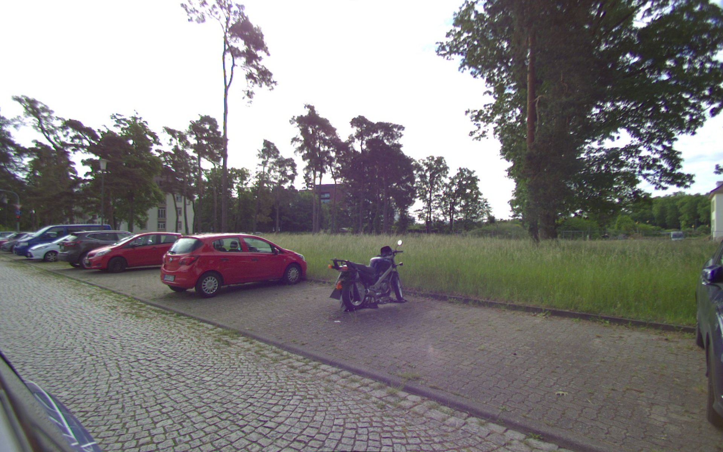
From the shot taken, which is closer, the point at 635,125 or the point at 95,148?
the point at 635,125

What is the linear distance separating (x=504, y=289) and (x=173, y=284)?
24.2 feet

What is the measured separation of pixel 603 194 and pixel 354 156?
143ft

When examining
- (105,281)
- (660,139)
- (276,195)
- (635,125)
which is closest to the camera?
(105,281)

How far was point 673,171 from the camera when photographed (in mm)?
22714

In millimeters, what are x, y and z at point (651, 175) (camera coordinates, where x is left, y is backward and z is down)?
(-19414, -24671, -3119)

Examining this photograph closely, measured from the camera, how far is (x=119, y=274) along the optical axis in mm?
14071

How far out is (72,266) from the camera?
54.0ft

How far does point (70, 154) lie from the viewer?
4161 cm

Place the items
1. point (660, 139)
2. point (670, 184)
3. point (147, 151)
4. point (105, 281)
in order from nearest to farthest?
point (105, 281)
point (660, 139)
point (670, 184)
point (147, 151)

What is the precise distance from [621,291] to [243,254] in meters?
8.12

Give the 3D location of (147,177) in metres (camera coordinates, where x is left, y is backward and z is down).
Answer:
(31.67, -56.94, -7.02)

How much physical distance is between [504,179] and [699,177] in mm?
11305

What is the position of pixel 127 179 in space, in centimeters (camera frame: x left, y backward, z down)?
(2842, -4670, -552)

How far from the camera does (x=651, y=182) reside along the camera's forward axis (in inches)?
979

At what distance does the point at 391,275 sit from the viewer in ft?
25.3

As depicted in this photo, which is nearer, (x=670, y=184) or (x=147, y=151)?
(x=670, y=184)

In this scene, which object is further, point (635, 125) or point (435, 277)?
point (635, 125)

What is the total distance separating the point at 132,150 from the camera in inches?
2253

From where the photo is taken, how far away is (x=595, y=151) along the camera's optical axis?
2700cm

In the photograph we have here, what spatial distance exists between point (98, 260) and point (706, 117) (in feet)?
124

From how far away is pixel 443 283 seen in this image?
29.0 ft

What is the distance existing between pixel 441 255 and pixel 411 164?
1961 inches
